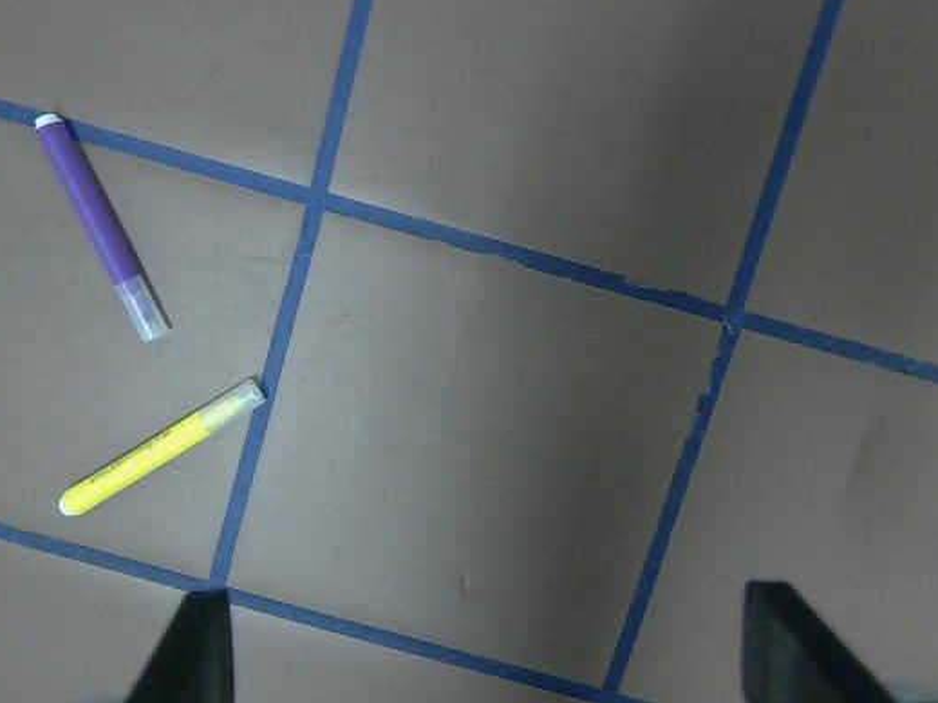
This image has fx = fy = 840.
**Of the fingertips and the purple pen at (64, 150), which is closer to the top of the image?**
the purple pen at (64, 150)

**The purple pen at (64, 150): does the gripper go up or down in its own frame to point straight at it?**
up

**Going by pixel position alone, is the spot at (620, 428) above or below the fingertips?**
above

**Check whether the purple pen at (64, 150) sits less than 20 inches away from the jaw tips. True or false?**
true

